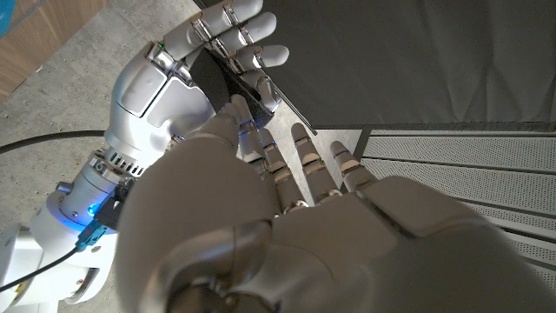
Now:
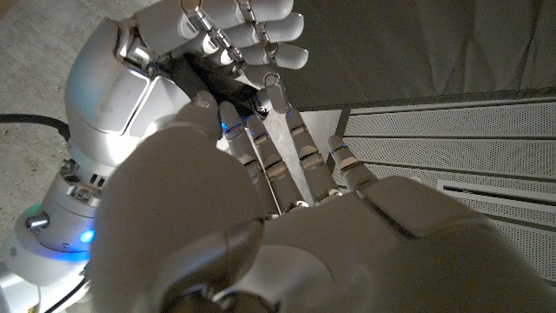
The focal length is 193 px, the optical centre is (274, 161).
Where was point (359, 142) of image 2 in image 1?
[377, 163]
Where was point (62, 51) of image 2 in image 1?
[111, 66]
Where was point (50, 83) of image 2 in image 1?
[99, 92]
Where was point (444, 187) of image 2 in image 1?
hidden
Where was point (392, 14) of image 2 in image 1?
[408, 43]
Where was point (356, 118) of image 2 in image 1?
[375, 139]
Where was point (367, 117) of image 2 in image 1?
[387, 139]
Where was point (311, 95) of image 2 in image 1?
[328, 114]
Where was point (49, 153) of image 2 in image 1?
[91, 151]
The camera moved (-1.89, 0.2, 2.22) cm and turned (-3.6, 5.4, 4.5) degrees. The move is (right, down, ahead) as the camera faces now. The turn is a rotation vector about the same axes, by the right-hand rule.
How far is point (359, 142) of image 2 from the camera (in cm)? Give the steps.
Match in image 1: (377, 163)
Lens distortion: small
Corrected for the turn = (377, 163) rotated by (3.6, -5.4, -4.5) degrees = (354, 144)
Disparity in x = 354 - 359 = -5 px, too small to triangulate
Depth ~ 147.2 cm
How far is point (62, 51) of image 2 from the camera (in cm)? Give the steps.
Match in image 1: (111, 66)
Lens distortion: small, but non-square pixels can throw off triangulation
Depth ~ 52.1 cm
